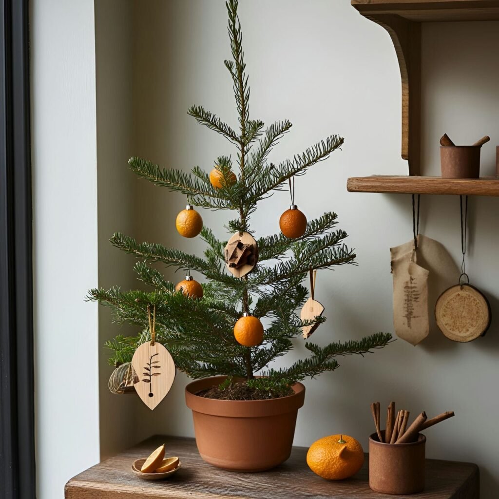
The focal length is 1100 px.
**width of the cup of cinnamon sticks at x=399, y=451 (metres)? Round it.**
0.08 m.

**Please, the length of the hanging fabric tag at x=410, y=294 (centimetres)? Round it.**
15 cm.

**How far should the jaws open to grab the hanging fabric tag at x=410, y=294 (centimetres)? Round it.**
5 cm.

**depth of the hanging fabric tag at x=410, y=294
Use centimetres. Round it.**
162 cm.

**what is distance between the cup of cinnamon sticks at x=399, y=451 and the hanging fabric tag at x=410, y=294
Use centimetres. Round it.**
26 cm.

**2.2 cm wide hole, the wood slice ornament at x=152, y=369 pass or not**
Nope.

